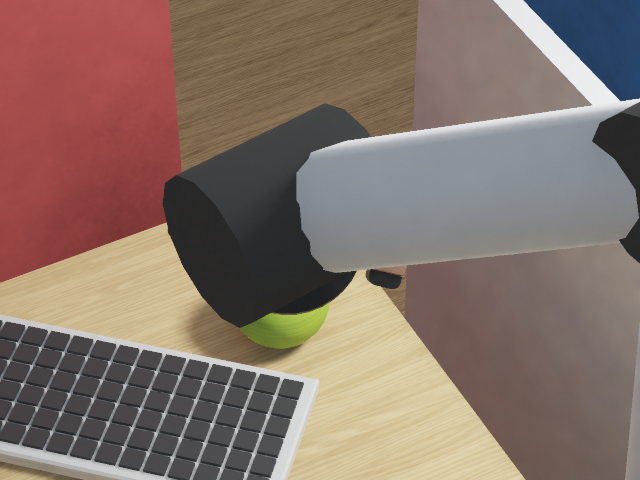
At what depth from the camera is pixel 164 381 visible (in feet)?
4.702

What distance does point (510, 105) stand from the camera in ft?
4.847

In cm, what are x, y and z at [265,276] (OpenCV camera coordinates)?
(-2.1, 1.4, 73.4)

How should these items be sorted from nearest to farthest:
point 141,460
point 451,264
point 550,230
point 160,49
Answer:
point 550,230, point 141,460, point 451,264, point 160,49

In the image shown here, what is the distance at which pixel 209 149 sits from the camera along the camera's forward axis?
9.170 feet

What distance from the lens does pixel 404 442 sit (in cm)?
141.3

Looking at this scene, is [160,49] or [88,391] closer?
[88,391]

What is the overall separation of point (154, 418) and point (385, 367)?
0.188 metres

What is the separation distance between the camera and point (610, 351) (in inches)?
57.70

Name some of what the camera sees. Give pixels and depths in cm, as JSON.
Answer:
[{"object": "keyboard", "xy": [142, 409], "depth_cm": 141.4}]

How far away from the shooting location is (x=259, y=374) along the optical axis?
1.442 m

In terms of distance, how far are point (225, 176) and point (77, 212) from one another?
1.228m

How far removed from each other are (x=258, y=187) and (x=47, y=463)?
27.48 inches

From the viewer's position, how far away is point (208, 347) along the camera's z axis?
4.855 ft

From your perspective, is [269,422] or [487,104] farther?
[487,104]

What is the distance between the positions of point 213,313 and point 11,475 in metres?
0.217

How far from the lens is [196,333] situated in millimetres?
1490

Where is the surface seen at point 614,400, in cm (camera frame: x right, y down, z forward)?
(23.4, 12.8, 148.9)
